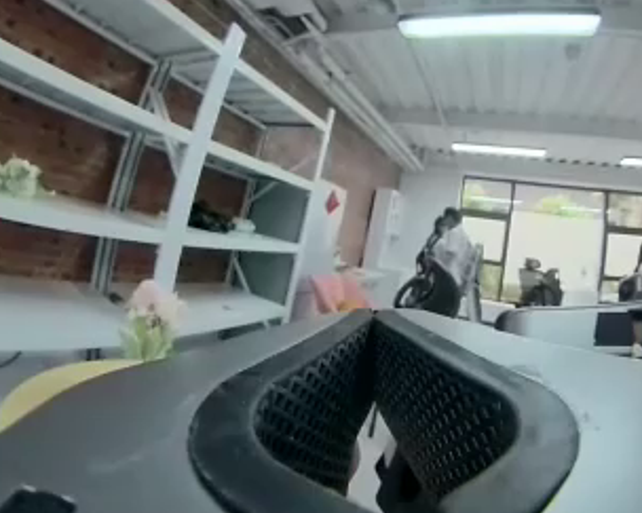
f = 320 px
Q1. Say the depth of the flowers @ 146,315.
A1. 62.1 cm

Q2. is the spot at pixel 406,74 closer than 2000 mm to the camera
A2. no

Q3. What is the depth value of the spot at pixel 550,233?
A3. 481.1 cm

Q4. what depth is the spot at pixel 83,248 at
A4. 158.6 cm

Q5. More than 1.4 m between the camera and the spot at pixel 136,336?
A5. no

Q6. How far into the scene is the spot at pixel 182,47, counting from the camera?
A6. 128.7 cm

